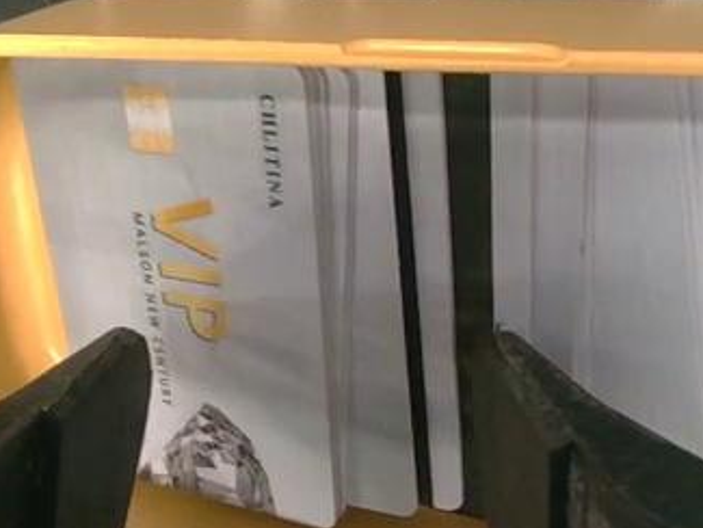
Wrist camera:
depth check: the surface at 228,388 beyond the surface at 24,399?
yes
At what distance from the camera does the surface at 550,111 appear? A rough figure will do.
129mm.
Give me the depth of the surface at 368,42. A rough figure will do.
Estimated at 108mm.
How far does the surface at 390,420 lie from the point of view of this shot? A rough figure will do.
160mm.
Does the gap between the lens and the surface at 215,321 exceed 250mm?
no
